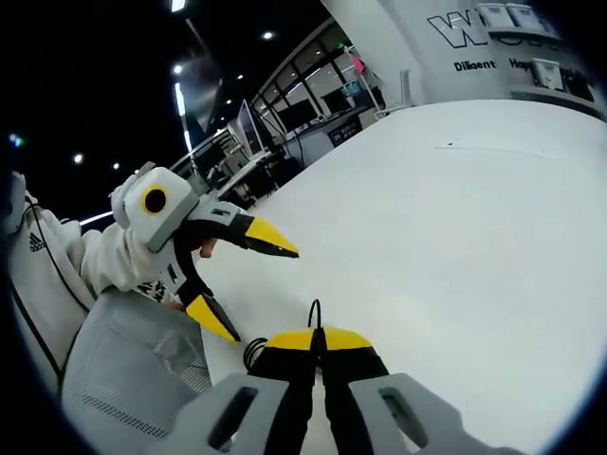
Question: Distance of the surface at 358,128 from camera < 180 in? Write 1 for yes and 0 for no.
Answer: 1

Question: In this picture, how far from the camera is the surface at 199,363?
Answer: It's roughly 22.2 cm from the lens.

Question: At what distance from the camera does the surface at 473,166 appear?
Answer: Depth: 23.6 cm.

